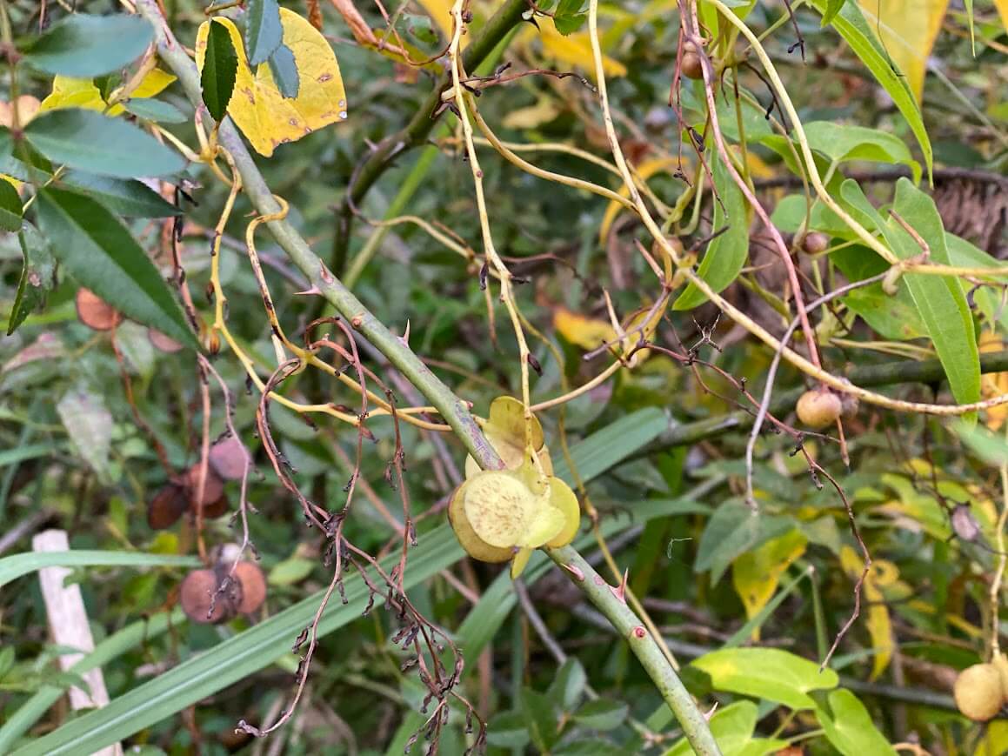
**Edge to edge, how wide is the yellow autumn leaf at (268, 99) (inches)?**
1.1 in or so.

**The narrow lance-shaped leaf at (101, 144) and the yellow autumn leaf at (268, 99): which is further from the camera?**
It's the yellow autumn leaf.

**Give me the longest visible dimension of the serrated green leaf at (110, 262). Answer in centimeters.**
Around 3.7 cm long.

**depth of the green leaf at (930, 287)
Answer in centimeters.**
Roughly 30.2 cm from the viewpoint.

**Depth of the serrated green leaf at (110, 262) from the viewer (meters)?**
It's roughly 0.238 m from the lens.

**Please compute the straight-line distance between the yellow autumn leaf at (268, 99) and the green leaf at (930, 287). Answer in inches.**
About 5.8 in.

